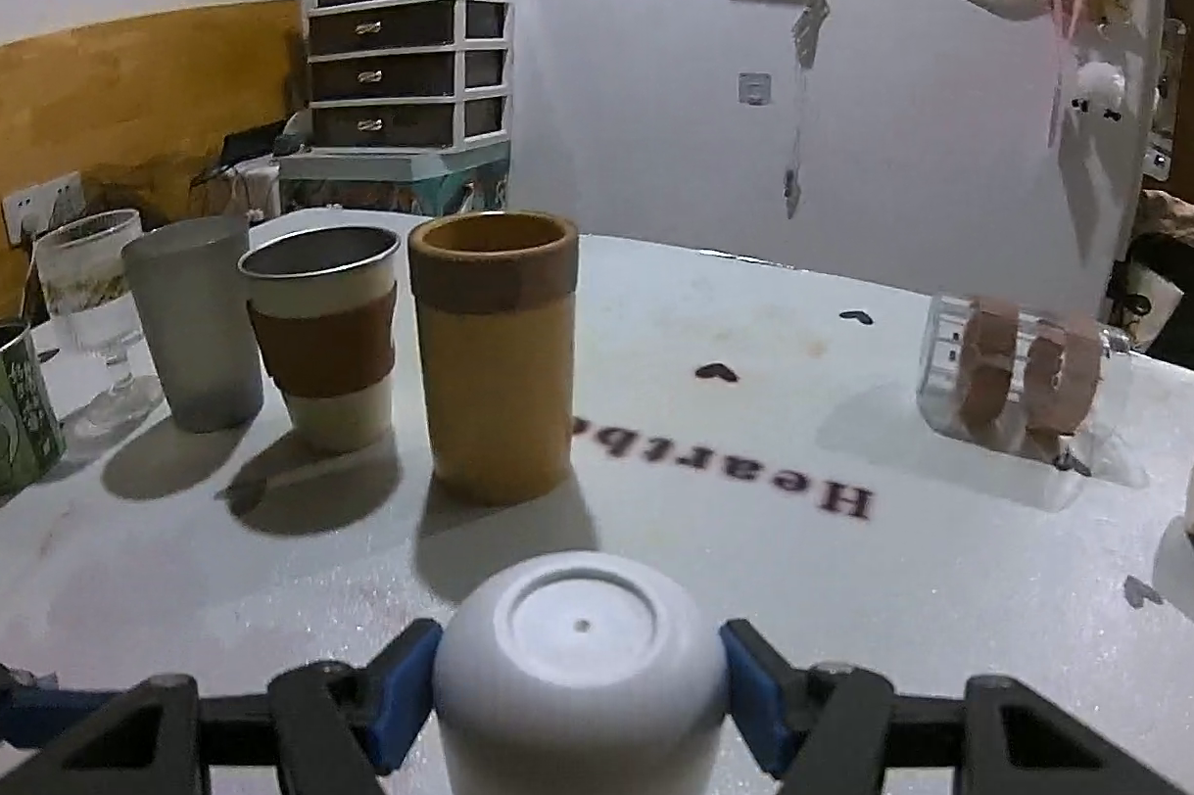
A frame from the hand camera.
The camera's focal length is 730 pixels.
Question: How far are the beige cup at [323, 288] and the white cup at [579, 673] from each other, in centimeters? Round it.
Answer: About 26 centimeters.

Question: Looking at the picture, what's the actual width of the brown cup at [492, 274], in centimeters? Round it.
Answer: I'd estimate 7 centimeters.

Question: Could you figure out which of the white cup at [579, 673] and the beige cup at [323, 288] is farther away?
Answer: The beige cup is the more distant one.

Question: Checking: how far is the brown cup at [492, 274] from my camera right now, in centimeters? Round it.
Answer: Looks like 27 centimeters.

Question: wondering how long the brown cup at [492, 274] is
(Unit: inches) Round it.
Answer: 5 inches.

